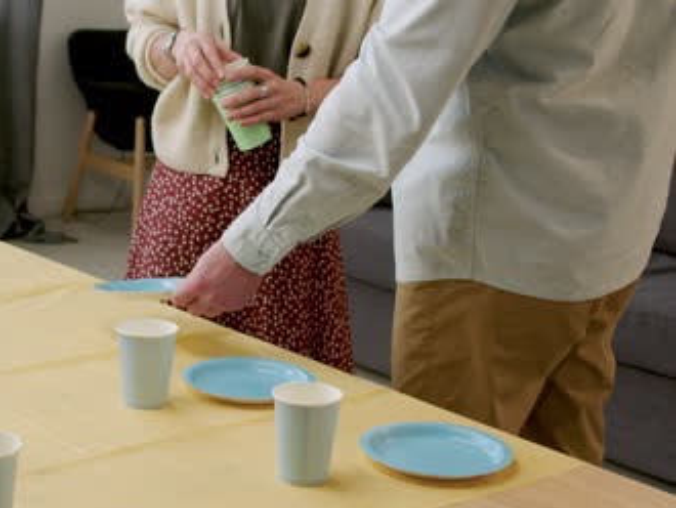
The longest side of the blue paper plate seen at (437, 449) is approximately 0.6ft.
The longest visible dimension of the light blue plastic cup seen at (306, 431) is 0.4ft.
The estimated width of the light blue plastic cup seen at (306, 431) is 0.2ft.
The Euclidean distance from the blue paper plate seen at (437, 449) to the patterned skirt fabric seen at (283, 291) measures 3.2ft.
